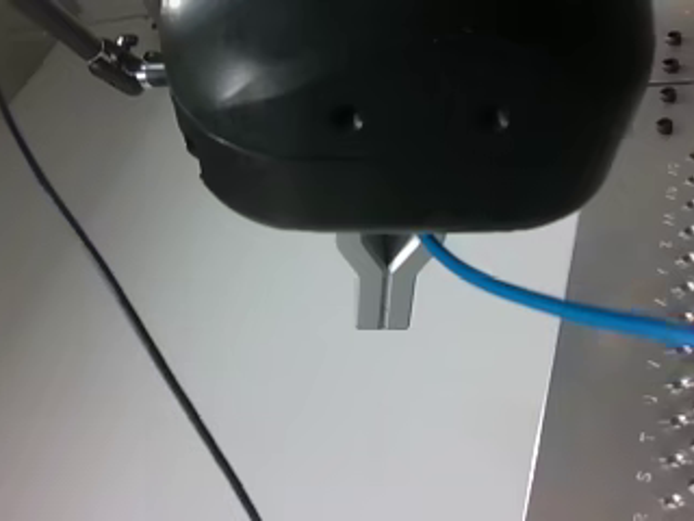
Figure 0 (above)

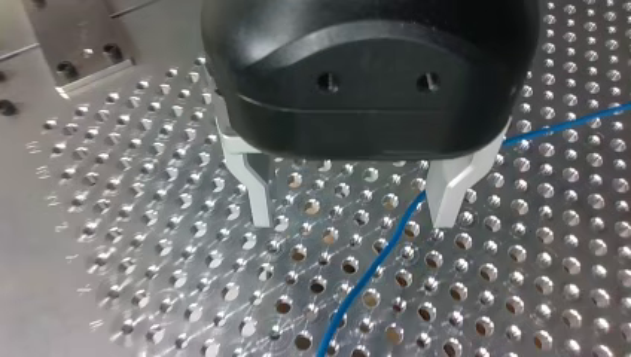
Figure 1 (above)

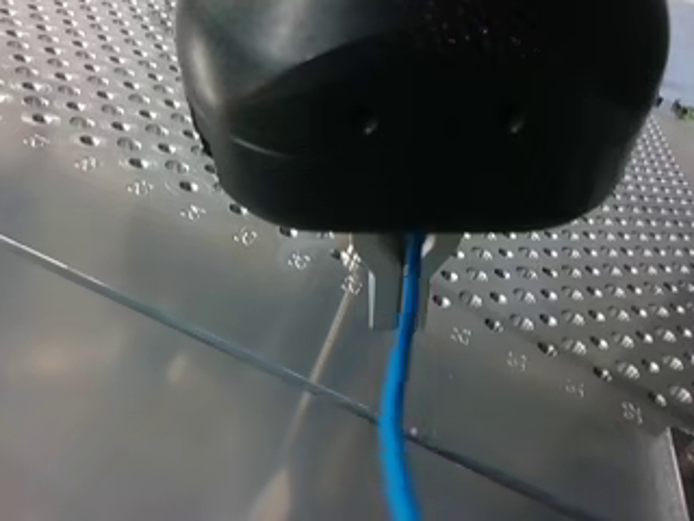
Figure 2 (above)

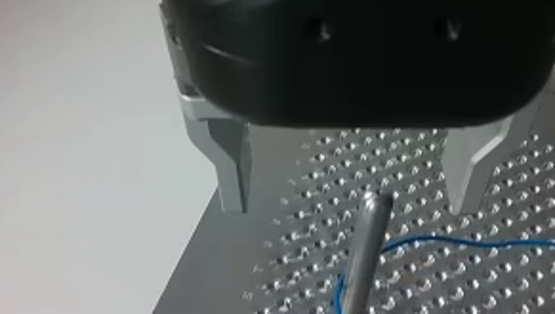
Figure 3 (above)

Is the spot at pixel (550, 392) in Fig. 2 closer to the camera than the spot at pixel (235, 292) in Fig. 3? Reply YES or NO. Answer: YES
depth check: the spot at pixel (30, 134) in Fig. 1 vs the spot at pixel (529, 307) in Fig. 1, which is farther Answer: the spot at pixel (30, 134) in Fig. 1
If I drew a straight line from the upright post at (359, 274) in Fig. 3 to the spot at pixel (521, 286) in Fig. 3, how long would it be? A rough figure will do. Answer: 0.2 m
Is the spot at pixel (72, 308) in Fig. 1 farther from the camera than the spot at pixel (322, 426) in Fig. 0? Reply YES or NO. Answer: NO
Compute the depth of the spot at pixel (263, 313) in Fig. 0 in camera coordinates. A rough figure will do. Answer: 1.5 m
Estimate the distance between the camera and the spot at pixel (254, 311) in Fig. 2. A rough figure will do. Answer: 0.2 m
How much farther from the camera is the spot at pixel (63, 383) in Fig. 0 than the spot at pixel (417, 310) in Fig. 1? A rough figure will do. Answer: 1.2 m
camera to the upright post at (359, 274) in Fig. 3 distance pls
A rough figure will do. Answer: 0.2 m
